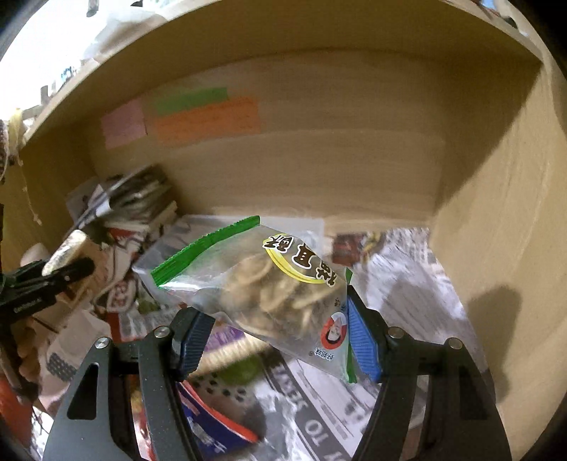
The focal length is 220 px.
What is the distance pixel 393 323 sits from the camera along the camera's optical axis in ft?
0.786

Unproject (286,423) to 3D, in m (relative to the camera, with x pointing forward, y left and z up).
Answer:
(0.153, -0.008, -0.182)

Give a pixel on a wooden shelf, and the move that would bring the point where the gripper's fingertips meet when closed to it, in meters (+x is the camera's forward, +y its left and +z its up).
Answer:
[354, 170], offset (0.206, -0.125, 0.143)

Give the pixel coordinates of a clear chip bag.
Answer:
(262,284)

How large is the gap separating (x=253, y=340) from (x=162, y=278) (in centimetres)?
12.5

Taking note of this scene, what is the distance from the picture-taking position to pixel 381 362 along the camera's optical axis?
0.201 ft

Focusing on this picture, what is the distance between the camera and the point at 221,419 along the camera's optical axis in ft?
0.461

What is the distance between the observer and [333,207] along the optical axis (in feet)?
1.252

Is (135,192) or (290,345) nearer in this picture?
(290,345)

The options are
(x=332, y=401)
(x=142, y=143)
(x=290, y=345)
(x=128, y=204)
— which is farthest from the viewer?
(x=142, y=143)

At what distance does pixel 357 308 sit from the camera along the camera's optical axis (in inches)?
3.63

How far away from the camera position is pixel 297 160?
0.345 meters

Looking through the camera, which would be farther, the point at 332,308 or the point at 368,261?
the point at 368,261

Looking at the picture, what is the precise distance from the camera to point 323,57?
0.237m

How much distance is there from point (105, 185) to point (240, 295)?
47.6 cm

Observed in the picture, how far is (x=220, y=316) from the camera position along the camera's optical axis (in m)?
0.090

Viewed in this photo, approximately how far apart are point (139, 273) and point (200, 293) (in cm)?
24.2

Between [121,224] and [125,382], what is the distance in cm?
41.1

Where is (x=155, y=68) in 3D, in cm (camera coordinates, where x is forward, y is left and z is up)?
(22.0, 18.7, 25.3)
